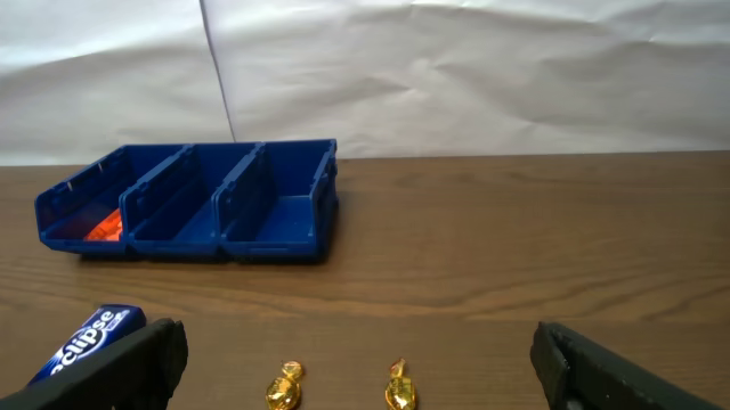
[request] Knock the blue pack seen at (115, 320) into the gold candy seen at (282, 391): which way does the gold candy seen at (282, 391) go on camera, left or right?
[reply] right
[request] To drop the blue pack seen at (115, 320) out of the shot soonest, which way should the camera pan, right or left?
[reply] right
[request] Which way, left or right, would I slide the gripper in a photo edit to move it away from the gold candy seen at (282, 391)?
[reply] right
